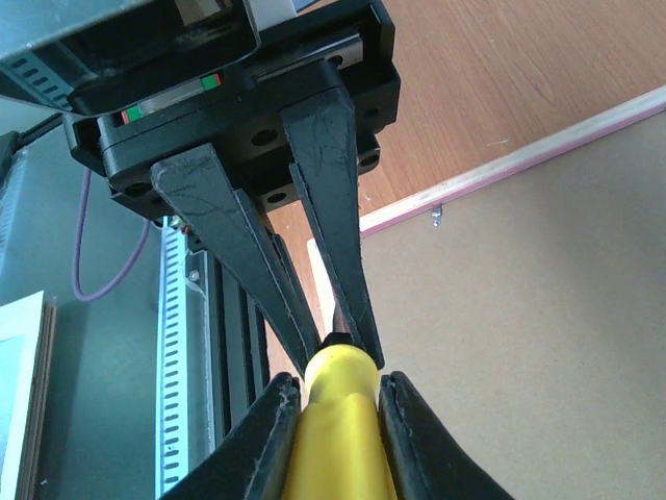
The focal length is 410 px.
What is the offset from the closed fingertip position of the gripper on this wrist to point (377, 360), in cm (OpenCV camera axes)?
(1.2, 0.0, 2.3)

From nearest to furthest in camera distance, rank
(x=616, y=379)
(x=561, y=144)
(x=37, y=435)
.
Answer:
(x=616, y=379)
(x=561, y=144)
(x=37, y=435)

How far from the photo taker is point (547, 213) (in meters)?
0.337

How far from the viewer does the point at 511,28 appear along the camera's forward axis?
0.422 m

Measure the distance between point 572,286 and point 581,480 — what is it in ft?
0.431

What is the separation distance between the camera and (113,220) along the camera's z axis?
1.881 feet

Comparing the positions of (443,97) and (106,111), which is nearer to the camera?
(106,111)

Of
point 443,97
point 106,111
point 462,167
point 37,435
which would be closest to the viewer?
point 106,111

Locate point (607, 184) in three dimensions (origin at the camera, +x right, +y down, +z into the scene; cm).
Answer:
(22.3, -5.1, 32.7)

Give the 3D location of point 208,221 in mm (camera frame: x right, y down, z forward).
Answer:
(-35, -7, 113)

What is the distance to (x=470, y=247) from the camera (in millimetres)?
353

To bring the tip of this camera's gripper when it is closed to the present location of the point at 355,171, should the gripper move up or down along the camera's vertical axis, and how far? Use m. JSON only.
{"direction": "up", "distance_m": 0.054}

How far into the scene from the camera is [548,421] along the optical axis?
283 millimetres

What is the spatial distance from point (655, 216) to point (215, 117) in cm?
33.4

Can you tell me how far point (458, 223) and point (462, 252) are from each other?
0.095 feet

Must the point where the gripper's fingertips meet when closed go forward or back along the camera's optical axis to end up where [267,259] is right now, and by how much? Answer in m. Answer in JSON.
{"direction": "forward", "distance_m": 0.020}

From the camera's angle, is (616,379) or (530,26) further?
(530,26)

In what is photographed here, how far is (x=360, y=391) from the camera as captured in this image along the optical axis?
87 mm

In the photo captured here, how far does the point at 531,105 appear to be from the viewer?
1.247ft

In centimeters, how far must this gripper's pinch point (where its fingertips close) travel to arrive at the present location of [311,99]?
7.7

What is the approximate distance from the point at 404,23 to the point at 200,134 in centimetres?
46.3

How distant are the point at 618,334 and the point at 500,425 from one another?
105 mm

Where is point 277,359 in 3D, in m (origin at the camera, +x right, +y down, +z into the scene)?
(-0.053, 0.107, 0.390)

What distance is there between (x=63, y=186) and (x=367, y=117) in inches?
27.08

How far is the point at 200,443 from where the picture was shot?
0.386 meters

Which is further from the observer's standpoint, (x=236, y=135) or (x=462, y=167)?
(x=462, y=167)

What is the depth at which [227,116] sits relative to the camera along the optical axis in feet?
0.373
